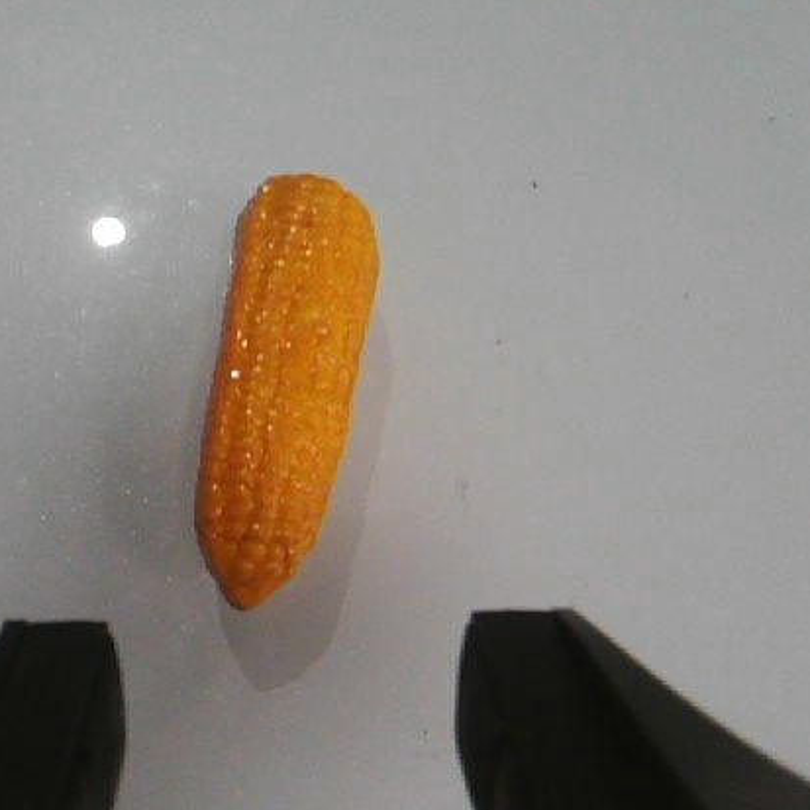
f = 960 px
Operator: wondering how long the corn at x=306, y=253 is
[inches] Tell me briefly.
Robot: The overall length of the corn at x=306, y=253 works out to 5.2 inches.
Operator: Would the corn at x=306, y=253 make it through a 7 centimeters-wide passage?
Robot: yes
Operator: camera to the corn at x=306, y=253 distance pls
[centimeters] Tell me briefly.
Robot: From where the picture was taken, the corn at x=306, y=253 is about 28.6 centimeters away.
